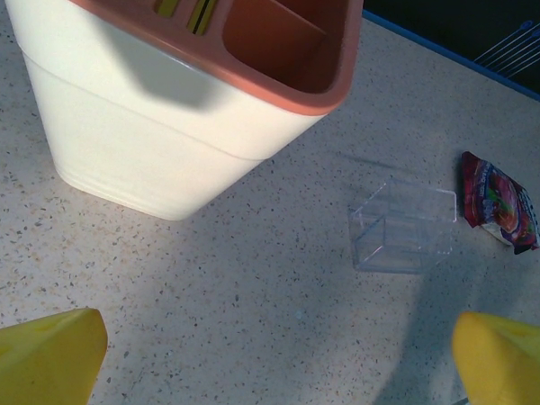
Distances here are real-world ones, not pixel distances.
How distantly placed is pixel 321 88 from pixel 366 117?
1.083 ft

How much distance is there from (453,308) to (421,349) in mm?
79

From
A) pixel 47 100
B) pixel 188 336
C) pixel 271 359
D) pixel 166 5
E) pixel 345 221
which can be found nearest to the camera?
pixel 166 5

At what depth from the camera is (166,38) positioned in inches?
4.33

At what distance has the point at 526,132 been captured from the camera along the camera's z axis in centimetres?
66.0

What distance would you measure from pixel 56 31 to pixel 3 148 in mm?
187

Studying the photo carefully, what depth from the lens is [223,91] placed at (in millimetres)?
125

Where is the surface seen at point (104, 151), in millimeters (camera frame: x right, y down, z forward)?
(-93, -29, 197)

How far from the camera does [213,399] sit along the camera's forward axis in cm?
27.2

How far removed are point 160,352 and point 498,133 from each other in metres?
0.637

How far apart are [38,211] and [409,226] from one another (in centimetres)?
38.4

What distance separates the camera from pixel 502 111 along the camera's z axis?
638 millimetres

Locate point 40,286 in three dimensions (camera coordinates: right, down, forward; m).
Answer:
(-0.159, 0.058, 0.242)

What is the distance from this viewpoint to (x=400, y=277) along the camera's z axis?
0.399 m

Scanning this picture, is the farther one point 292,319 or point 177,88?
point 292,319

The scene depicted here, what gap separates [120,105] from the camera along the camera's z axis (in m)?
0.149

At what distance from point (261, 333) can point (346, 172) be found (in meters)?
0.206

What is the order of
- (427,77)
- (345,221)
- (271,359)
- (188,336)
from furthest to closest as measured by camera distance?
(427,77), (345,221), (271,359), (188,336)

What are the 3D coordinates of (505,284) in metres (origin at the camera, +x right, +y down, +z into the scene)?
(0.333, 0.117, 0.489)

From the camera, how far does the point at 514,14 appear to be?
1.845 feet

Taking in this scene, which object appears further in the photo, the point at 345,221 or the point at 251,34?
the point at 345,221

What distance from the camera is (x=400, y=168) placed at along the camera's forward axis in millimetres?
455

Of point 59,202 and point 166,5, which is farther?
point 59,202
